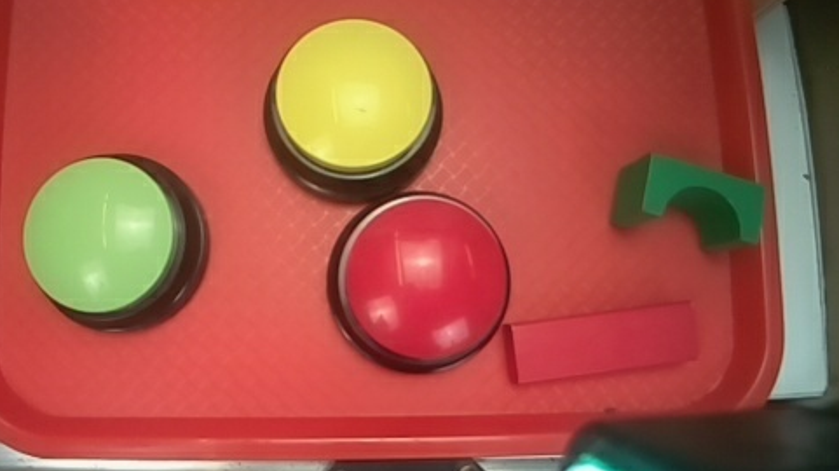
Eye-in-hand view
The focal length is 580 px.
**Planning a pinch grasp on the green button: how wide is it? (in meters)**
0.069

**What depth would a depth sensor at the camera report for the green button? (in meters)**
0.246

